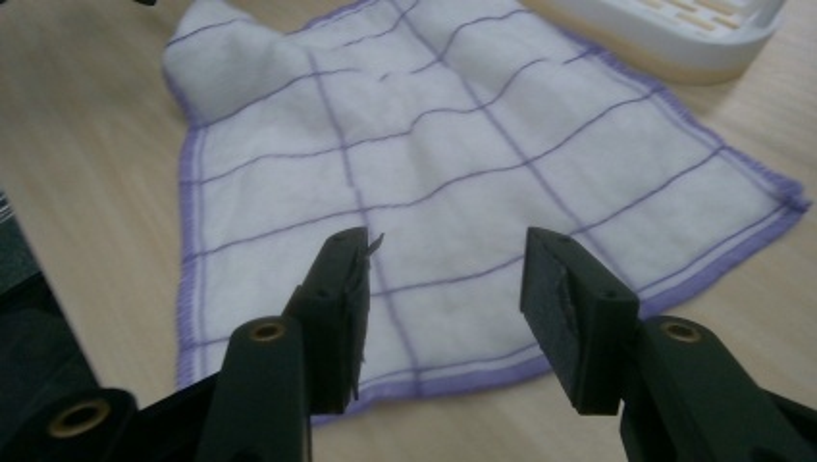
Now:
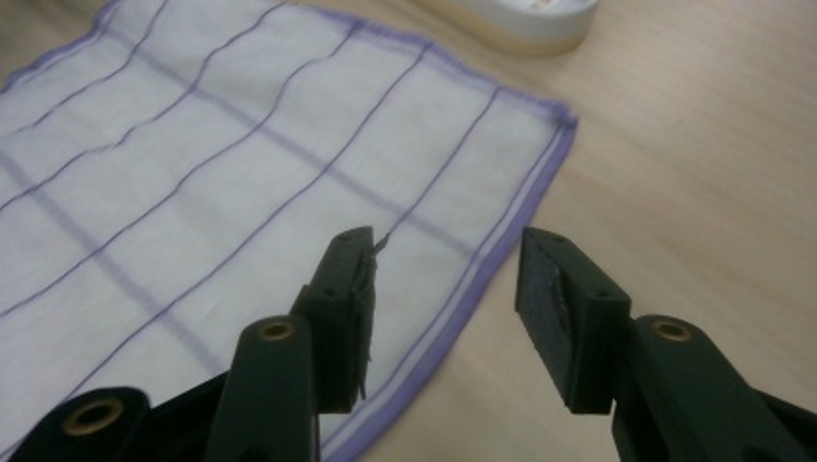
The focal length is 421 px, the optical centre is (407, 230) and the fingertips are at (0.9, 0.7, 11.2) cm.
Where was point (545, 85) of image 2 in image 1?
[712, 112]
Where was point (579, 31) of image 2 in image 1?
[747, 59]
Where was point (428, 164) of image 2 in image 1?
[624, 193]
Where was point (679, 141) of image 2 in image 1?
out of view
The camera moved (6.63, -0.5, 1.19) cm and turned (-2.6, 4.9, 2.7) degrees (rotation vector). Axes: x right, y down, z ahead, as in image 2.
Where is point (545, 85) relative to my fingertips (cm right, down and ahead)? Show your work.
In image 1: (712, 112)
Lens distortion: small
Without the rotation = (712, 112) rotated by (2.6, -4.9, -2.7) degrees = (658, 85)
Disparity in x = 658 − 545 = 113 px
Pixels from centre = 658 − 407 = 251 px
Depth = (focal length × move right − pixels from centre × move ahead) / disparity = (421 × 6.63 − 251 × 1.19) / 113 = (2791.23 − 298.69) / 113 = 2492.54 / 113 = 22.1 cm
Right of the camera ≈ 7.3 cm
Down from the camera ≈ -7.7 cm
From the fingertips = (right, down, depth) − fingertips = (7.3, -7.7, 22.1) − (0.9, 0.7, 11.2) = (6.4, -8.4, 10.9) cm
Between the fingers? no
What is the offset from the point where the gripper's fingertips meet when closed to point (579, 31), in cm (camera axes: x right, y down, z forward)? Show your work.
In image 1: (747, 59)
Lens distortion: small
Without the rotation = (747, 59) rotated by (2.6, -4.9, -2.7) degrees = (689, 33)
Disparity in x = 689 − 579 = 110 px
Pixels from centre = 689 − 407 = 282 px
Depth = (focal length × move right − pixels from centre × move ahead) / disparity = (421 × 6.63 − 282 × 1.19) / 110 = (2791.23 − 335.58) / 110 = 2455.65 / 110 = 22.3 cm
Right of the camera ≈ 9.2 cm
Down from the camera ≈ -10.7 cm
From the fingertips = (right, down, depth) − fingertips = (9.2, -10.7, 22.3) − (0.9, 0.7, 11.2) = (8.3, -11.4, 11.1) cm
Between the fingers? no
